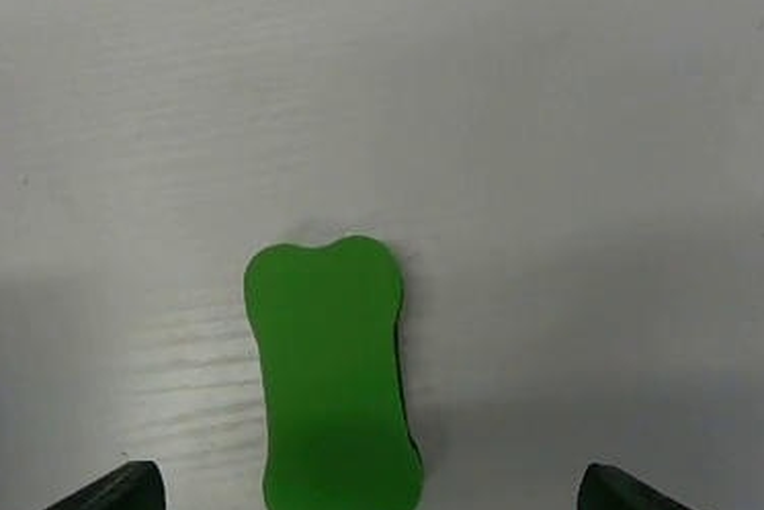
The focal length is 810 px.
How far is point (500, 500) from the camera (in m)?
0.211
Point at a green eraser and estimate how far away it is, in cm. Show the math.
Position in the image: (328, 386)
Edges: (265, 391), (401, 377)
Apparent span = √((401 - 265)² + (391 - 377)²) = 137 px
Actual span ≈ 3.3 cm
Depth = focal length · actual span / apparent span = 810 · 3.3 / 137 = 19.5 cm
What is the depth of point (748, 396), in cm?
20.5
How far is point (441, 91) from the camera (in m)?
0.210
